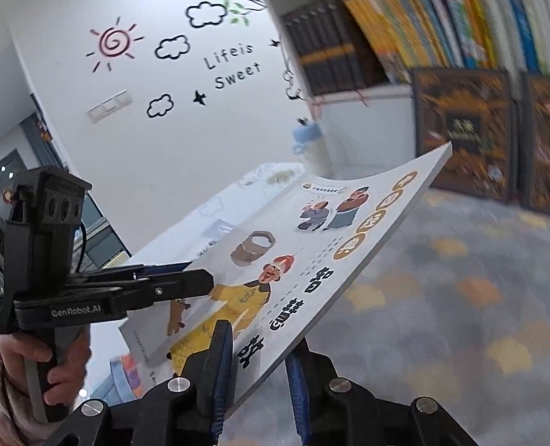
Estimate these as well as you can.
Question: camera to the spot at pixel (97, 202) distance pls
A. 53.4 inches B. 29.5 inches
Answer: A.

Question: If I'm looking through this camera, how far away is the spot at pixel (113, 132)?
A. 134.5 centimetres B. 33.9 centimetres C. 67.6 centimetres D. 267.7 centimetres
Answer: A.

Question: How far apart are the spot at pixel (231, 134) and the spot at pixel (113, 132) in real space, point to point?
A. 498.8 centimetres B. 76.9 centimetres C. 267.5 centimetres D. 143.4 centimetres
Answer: B.

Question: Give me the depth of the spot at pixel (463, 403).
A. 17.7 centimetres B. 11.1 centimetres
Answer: A.

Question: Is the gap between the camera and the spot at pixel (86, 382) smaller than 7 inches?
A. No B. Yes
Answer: A.

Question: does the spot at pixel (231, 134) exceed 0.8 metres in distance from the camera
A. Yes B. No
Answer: A.

